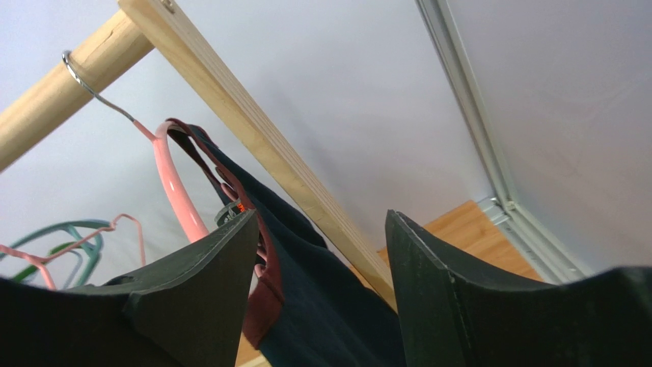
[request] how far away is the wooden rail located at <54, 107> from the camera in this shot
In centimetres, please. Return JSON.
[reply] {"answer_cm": 22.5}
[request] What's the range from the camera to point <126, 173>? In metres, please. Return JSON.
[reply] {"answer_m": 0.552}
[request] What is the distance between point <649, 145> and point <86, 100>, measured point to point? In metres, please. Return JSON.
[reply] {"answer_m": 0.425}
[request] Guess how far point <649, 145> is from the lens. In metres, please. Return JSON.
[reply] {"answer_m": 0.255}
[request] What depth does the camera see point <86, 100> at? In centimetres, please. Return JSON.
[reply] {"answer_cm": 23.0}
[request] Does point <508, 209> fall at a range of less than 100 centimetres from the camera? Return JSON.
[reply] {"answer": true}
